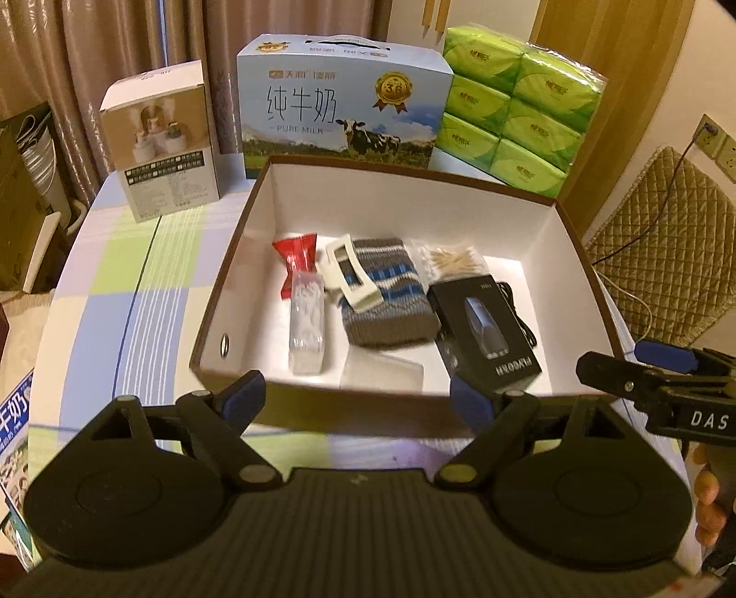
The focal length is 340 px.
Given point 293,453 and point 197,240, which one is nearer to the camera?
point 293,453

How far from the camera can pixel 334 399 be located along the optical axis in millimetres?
205

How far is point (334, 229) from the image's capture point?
1.365 feet

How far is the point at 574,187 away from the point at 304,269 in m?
0.787

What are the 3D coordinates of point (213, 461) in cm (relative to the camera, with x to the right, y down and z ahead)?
(-3.2, 3.7, 6.4)

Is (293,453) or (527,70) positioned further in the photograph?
(527,70)

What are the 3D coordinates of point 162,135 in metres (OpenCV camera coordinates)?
(-0.236, -0.189, 0.332)

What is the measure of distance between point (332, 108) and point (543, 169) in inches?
14.06

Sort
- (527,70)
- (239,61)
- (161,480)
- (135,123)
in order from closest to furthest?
(161,480)
(135,123)
(239,61)
(527,70)

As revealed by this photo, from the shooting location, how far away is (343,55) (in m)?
0.340

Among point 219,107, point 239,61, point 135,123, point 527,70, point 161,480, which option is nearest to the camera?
point 161,480

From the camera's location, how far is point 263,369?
31.8cm

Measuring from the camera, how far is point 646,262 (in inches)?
25.63

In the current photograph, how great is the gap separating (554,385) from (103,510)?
0.394 m

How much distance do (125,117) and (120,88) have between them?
0.214 feet

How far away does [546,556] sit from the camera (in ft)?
0.116

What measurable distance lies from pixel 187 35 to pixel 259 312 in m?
1.163

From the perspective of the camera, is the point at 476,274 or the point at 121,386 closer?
the point at 121,386

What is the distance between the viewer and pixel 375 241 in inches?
16.01

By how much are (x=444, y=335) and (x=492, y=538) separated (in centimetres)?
29.4

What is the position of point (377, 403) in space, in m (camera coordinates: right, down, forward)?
(0.011, 0.070, 0.208)

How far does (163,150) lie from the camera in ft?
1.142

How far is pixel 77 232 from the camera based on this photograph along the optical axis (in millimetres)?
1061
